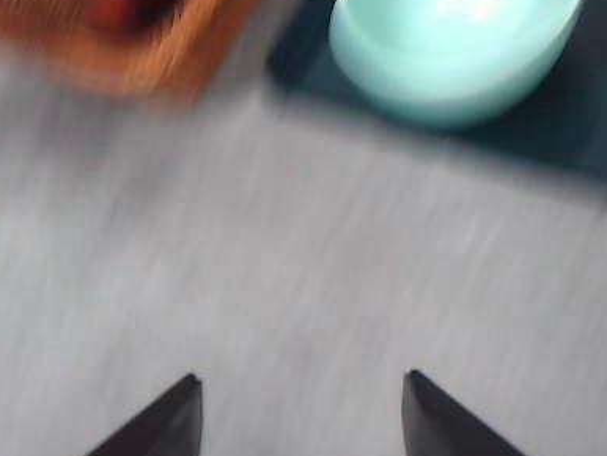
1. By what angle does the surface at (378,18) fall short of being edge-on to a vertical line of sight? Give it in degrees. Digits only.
24
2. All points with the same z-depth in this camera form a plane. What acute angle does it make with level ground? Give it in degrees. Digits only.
35
